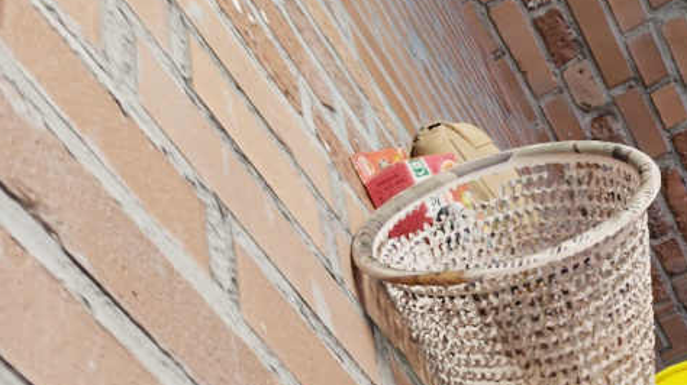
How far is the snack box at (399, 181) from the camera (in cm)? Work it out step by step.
Endpoints: (351, 159), (463, 159)
Physical size ≈ 9.6 cm
Apparent size = 463 − 351 = 112 px
Focal length ≈ 1330 px
Distance from the camera = focal length × physical size ÷ apparent size = 1330 × 9.6 ÷ 112 = 114.0 cm
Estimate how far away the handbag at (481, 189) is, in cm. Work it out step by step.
Endpoints: (420, 129), (532, 232)
Physical size ≈ 15.2 cm
Apparent size = √((532 − 420)² + (232 − 129)²) = 152 px
Distance from the camera = focal length × physical size ÷ apparent size = 1330 × 15.2 ÷ 152 = 133.0 cm
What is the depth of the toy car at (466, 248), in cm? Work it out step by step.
Endpoints: (461, 202), (461, 285)
Physical size ≈ 6.7 cm
Apparent size = 285 − 202 = 83 px
Distance from the camera = focal length × physical size ÷ apparent size = 1330 × 6.7 ÷ 83 = 107.4 cm
